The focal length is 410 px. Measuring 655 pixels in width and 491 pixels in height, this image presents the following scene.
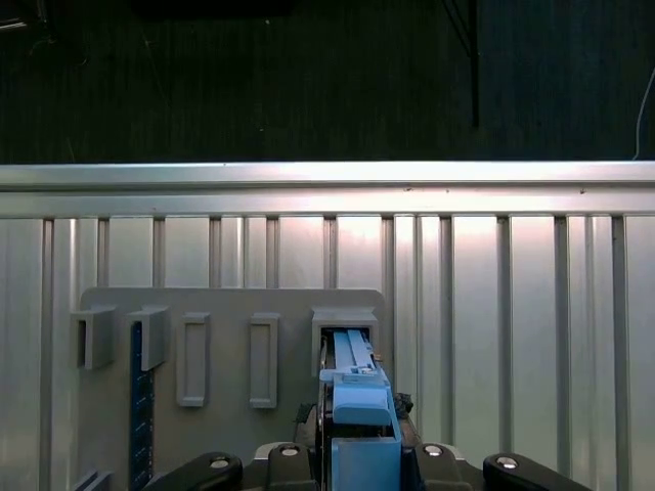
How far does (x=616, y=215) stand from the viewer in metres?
0.280

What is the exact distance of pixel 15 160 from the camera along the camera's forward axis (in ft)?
3.622

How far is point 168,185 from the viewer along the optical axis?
0.918ft

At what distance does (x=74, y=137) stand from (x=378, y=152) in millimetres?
834

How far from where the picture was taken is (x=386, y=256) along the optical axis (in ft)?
0.917

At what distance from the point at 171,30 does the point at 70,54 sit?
0.292 m

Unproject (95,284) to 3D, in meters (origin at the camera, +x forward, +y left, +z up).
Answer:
(0.277, 0.160, -0.024)

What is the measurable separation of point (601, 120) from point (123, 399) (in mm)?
1309

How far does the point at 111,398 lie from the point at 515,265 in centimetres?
28.9

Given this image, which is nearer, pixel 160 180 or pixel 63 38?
pixel 160 180

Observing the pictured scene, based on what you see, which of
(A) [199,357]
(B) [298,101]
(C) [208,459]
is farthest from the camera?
(B) [298,101]

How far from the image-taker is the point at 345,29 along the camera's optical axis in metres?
1.093

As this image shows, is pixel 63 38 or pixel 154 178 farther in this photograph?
pixel 63 38

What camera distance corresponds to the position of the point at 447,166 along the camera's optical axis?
27.9cm

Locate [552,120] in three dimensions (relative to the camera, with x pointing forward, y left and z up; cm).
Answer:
(110.2, -61.6, 35.7)

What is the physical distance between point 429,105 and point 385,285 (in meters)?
0.942

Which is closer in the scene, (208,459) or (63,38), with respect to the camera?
(208,459)

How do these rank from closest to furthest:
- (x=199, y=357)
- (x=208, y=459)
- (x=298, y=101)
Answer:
(x=208, y=459)
(x=199, y=357)
(x=298, y=101)

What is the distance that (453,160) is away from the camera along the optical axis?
109.2 centimetres

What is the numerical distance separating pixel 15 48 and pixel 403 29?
1076mm

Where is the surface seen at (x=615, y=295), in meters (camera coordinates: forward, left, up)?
(0.278, -0.200, -0.031)

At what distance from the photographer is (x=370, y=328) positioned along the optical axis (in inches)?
9.42

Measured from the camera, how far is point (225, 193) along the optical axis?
280mm
